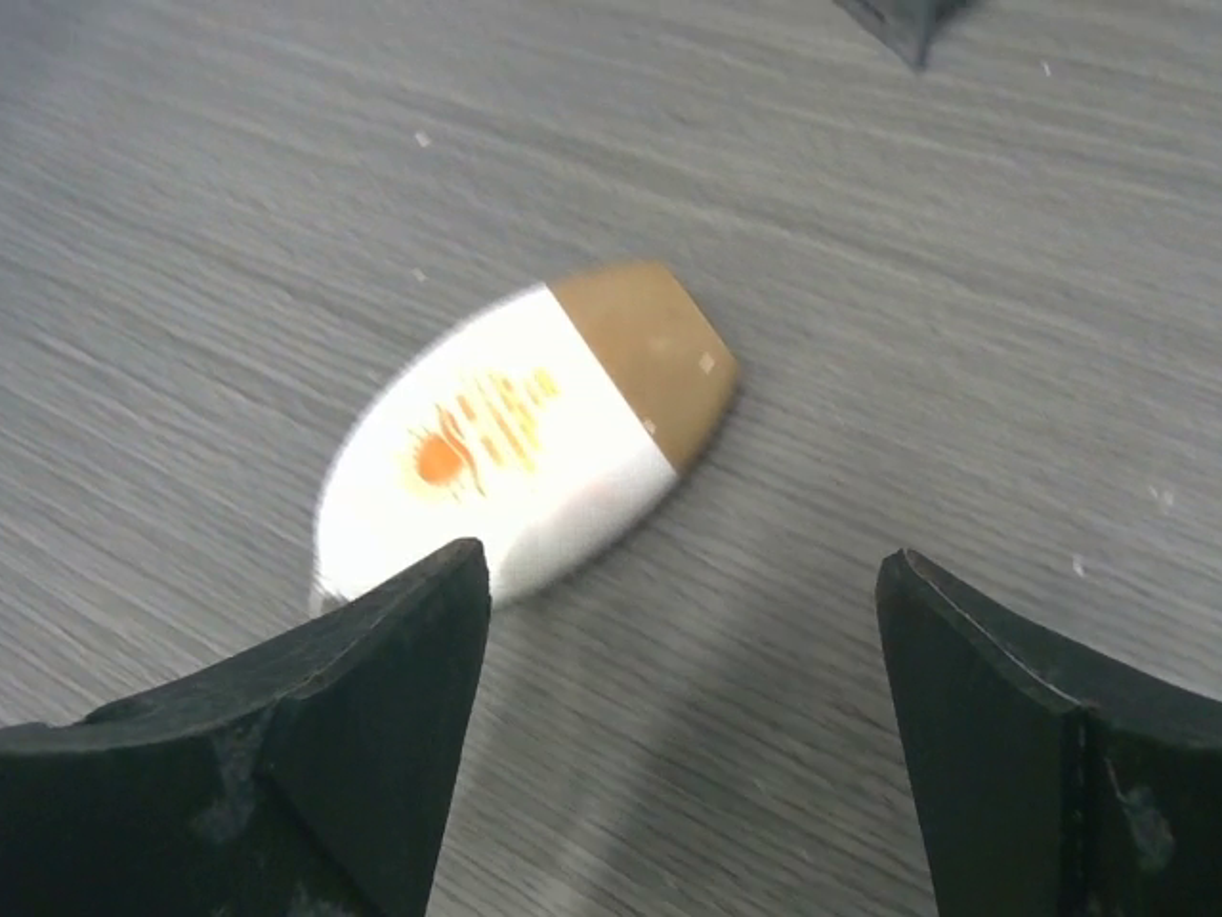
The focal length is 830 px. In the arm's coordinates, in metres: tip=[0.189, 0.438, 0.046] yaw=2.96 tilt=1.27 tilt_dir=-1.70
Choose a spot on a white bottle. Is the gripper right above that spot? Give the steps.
White bottle: pixel (541, 425)
Going straight down, the gripper lands at: (708, 605)
Error right in the image ≈ -0.032 m
Error up in the image ≈ 0.035 m
Image right, in the arm's axes = (cos(yaw), sin(yaw)) = (cos(2.96), sin(2.96)) = (-0.984, 0.181)
Image up, in the arm's axes = (-sin(yaw), cos(yaw)) = (-0.181, -0.984)
Move = error right × image right + error up × image up = -0.032 × (-0.984, 0.181) + 0.035 × (-0.181, -0.984) = (0.025, -0.040) m
Goal = tip + move = (0.189, 0.438) + (0.025, -0.040) = (0.214, 0.398) m
Distance to move = √(0.025² + (-0.040)²) = 0.047 m
Lined up (within 0.02 m)? 0.047 ≥ 0.02, so no
